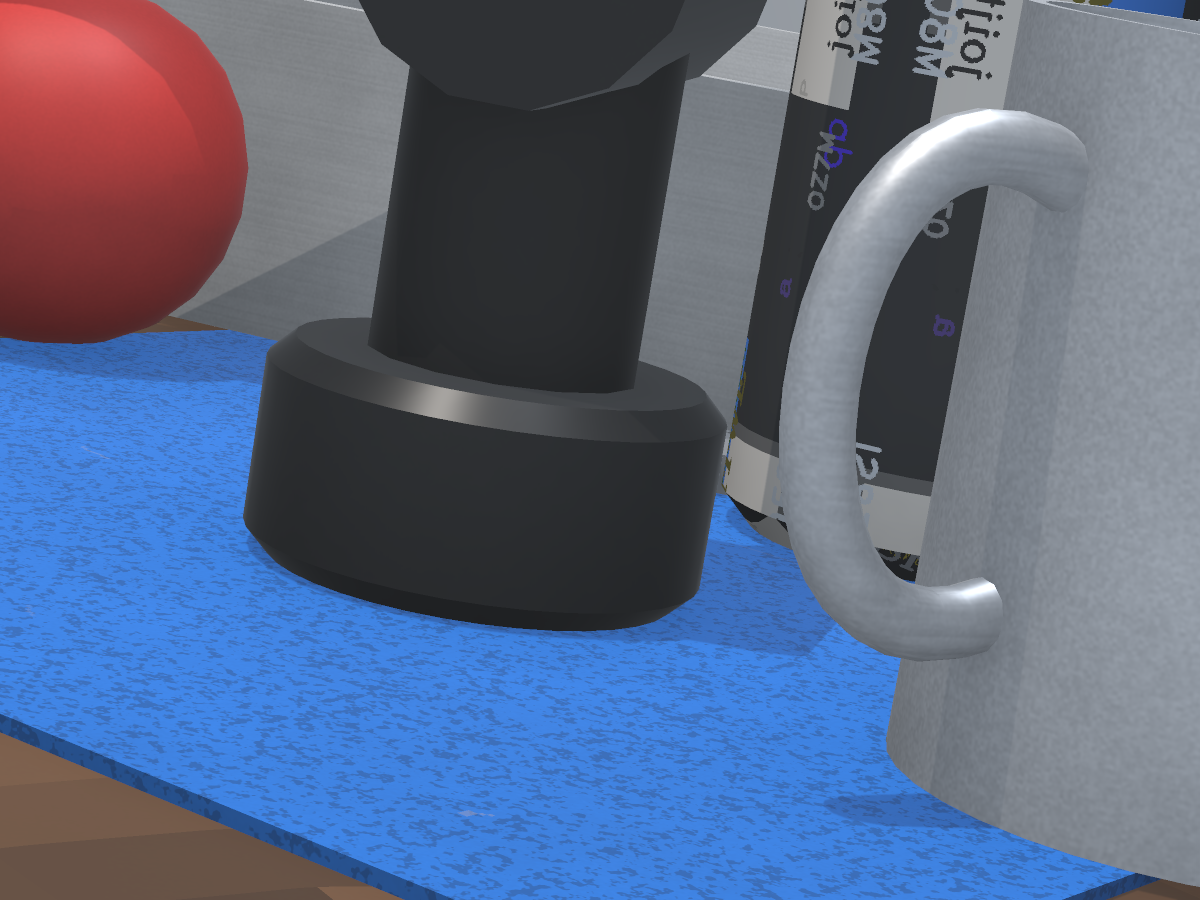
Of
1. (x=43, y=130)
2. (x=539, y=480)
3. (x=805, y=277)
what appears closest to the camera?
(x=539, y=480)

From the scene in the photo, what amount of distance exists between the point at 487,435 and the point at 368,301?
0.746 ft

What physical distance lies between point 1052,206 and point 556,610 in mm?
111

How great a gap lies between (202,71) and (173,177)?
2.6 cm

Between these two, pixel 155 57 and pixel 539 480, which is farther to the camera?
pixel 155 57

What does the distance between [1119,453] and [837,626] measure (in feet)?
0.398

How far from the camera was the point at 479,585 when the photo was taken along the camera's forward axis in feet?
1.576

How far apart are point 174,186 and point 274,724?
0.770ft

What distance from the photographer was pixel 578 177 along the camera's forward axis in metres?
0.486

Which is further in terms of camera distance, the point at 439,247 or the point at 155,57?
the point at 155,57

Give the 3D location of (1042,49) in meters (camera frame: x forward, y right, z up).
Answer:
(0.422, 0.059, 0.053)

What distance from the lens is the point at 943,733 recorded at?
17.00 inches

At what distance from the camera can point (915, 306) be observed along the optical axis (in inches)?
21.80

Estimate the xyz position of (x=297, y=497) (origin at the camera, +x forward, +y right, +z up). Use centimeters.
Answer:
(49.0, -4.6, -0.7)

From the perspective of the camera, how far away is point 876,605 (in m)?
0.411

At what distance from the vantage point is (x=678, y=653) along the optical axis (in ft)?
1.601

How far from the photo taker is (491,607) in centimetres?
48.2

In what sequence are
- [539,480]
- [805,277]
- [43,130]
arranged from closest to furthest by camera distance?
[539,480] → [805,277] → [43,130]

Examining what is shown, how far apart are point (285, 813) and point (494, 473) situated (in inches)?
4.23

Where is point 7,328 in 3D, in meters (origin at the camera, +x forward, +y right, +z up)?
(0.640, -0.119, 0.024)

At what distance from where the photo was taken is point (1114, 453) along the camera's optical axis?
409mm

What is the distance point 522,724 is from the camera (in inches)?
17.11
